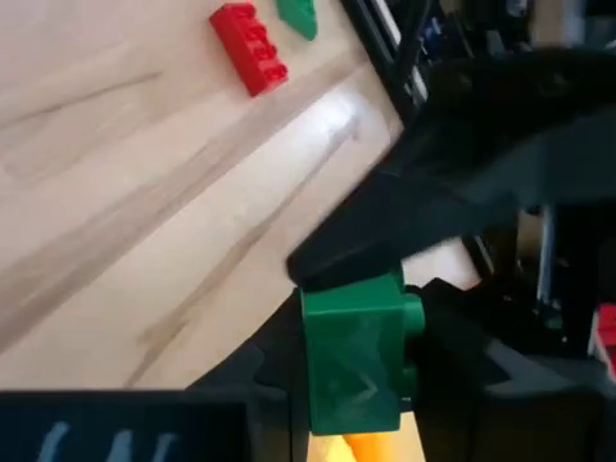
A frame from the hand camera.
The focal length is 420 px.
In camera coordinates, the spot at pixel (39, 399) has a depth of 0.03 m.
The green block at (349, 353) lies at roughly 0.08 m from the camera.
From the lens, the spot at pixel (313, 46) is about 0.42 m away.
